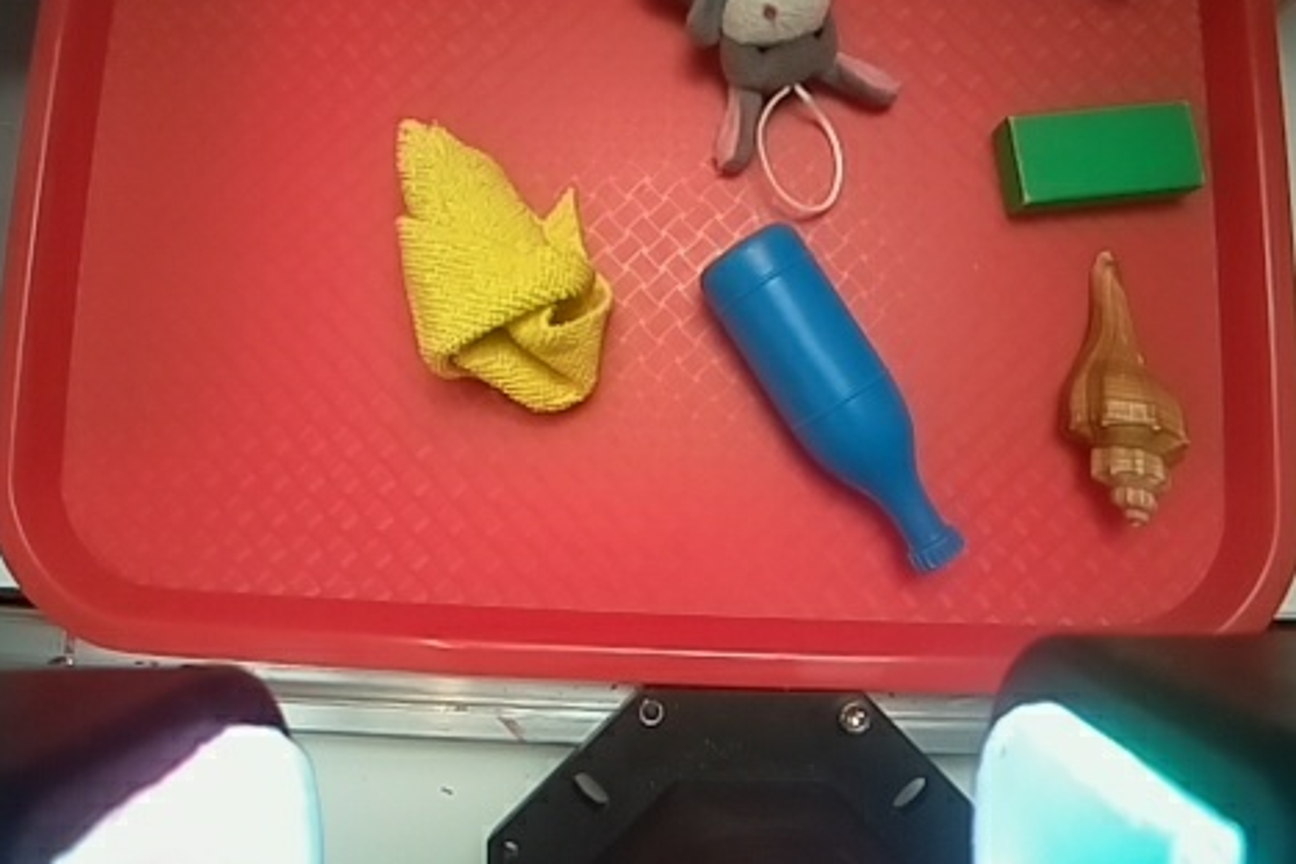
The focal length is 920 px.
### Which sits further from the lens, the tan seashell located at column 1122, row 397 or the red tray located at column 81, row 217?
The red tray

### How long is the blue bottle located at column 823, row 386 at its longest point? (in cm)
Approx. 11.1 centimeters

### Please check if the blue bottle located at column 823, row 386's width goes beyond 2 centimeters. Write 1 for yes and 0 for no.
1

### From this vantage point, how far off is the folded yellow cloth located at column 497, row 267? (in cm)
Approx. 26.9 centimeters

